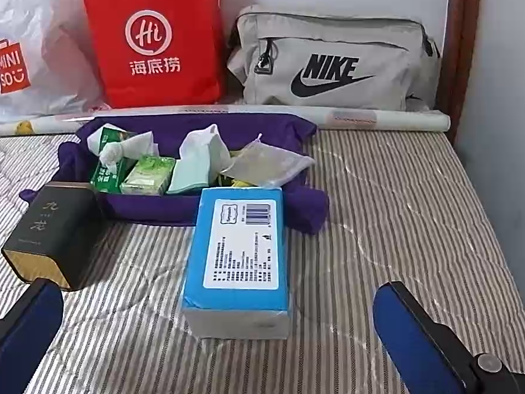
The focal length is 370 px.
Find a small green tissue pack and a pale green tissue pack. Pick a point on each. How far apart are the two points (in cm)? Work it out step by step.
Small green tissue pack: at (148, 174), depth ≈ 48.5 cm
Pale green tissue pack: at (194, 171), depth ≈ 46.0 cm
Difference in the image plane ≈ 6.4 cm
Depth difference = 48.5 - 46.0 = 2.5 cm
Distance = √(difference in the image plane² + depth difference²) = √(6.4² + 2.5²) = 6.9 cm
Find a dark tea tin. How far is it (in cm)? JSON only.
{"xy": [54, 240], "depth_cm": 35.5}
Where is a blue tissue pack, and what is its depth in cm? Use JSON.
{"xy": [239, 260], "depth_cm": 32.0}
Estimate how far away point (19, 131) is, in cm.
65.7
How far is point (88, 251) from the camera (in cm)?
40.7
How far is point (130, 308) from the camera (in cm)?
35.3
